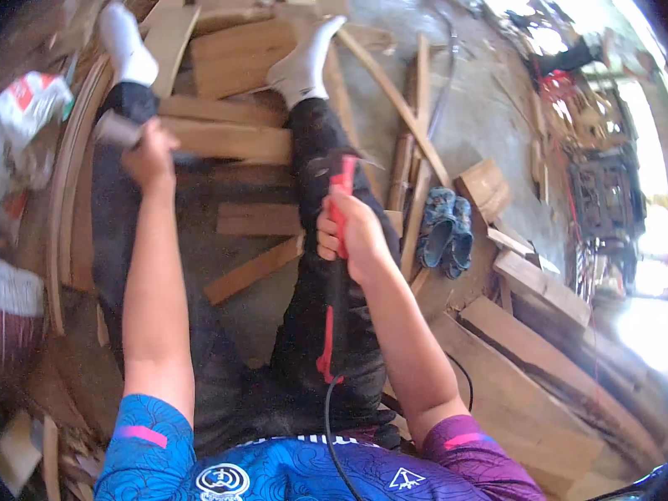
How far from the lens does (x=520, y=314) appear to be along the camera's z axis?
80.7 centimetres

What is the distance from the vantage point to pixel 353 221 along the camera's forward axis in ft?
1.005

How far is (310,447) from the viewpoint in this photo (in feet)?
0.802

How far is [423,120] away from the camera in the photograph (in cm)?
76.2

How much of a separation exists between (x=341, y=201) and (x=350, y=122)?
1.272ft

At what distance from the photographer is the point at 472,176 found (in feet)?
2.733

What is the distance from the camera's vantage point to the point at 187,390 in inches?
9.44

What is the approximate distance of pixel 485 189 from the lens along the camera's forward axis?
84.0cm

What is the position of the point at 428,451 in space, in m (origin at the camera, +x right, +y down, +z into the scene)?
(0.112, 0.235, 0.218)

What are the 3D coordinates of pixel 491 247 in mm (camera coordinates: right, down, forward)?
(682, -15, 970)

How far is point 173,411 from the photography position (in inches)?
7.28

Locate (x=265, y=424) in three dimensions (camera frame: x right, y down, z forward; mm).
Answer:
(-96, 248, 297)

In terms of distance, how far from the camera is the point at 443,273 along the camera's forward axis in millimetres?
830
